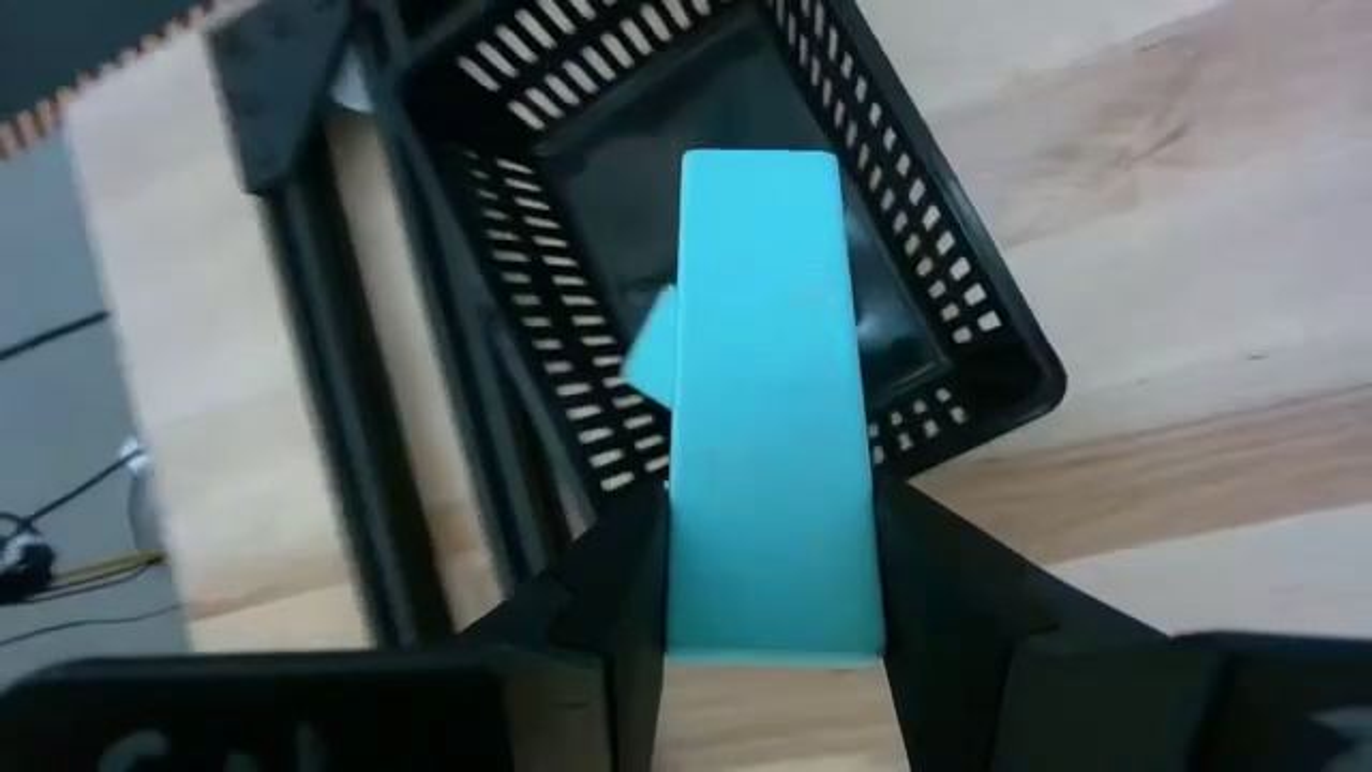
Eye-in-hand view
Question: Is the light blue bar too wide to fit between gripper fingers that open to 6 centimetres? Answer in JSON.
Answer: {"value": false}

Question: i need to know: does the black bin seen at x=976, y=322 go farther from the camera or closer to the camera when it's moved to the light blue bar? Answer in JSON.
Answer: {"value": "closer"}

Question: Taking the black bin seen at x=976, y=322 as the fixed target, in which direction, right or left, must the light blue bar travel within the frame? Answer in JSON.
Answer: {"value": "right"}

